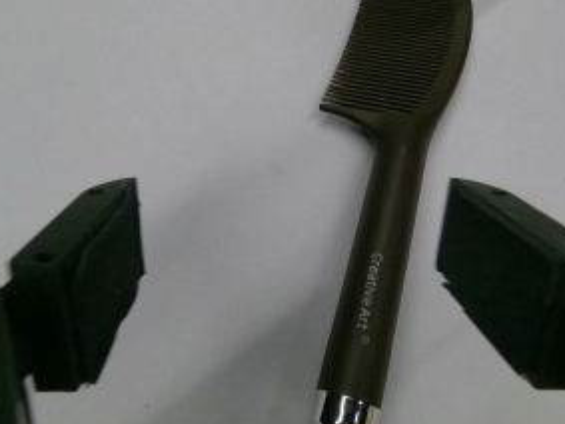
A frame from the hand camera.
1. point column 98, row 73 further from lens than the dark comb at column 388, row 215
Yes
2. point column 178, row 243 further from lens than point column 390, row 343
Yes
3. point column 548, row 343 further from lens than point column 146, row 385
No
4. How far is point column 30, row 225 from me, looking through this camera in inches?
6.1 inches
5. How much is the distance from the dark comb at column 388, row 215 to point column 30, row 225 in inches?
5.1 inches
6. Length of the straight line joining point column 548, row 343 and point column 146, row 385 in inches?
4.4 inches
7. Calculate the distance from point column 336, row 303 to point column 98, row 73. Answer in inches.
5.6 inches
